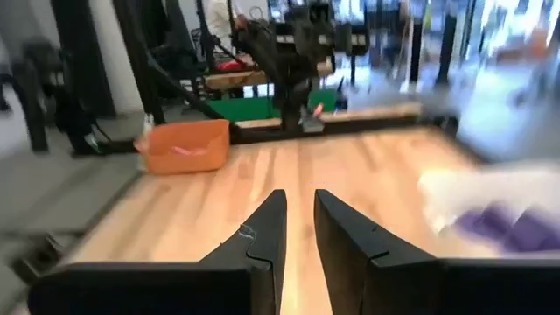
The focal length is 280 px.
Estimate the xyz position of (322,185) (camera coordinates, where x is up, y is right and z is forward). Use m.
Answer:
(-0.061, 0.089, 0.575)

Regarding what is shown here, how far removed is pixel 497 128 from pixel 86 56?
4.149 metres

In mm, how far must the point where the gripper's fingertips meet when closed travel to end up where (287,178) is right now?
505

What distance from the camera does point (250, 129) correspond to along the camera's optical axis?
80.9 centimetres

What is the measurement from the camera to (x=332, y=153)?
0.704 metres

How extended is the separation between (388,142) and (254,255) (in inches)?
28.88

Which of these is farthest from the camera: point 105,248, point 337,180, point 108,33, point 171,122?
point 108,33

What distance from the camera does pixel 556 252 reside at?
13.05 inches

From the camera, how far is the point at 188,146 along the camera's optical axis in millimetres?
777

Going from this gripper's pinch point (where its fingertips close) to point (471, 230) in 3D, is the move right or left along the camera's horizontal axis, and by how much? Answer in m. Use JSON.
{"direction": "right", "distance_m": 0.255}

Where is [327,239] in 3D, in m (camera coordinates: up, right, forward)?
(-0.026, 0.015, 0.088)

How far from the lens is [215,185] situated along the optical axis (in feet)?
2.042

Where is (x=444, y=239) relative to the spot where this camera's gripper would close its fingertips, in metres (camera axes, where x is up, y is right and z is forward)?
(-0.081, 0.187, 0.225)

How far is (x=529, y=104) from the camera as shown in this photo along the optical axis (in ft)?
10.528

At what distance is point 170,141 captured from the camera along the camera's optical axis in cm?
76.9

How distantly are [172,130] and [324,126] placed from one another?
413mm

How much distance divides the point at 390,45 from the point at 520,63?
1.759 m

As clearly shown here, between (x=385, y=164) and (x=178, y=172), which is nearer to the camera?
(x=385, y=164)

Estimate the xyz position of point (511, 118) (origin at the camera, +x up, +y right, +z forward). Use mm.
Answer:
(381, 2410, 2908)

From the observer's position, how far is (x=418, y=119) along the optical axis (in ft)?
2.554

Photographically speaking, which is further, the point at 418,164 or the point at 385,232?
the point at 418,164

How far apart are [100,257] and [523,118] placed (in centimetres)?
373.2

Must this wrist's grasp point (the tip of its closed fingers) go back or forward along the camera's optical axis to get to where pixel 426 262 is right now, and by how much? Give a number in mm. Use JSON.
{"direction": "back", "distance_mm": 65}

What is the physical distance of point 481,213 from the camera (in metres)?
0.411

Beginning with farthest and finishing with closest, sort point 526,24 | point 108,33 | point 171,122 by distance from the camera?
point 526,24 > point 108,33 > point 171,122

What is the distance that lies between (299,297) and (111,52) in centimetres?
359.2
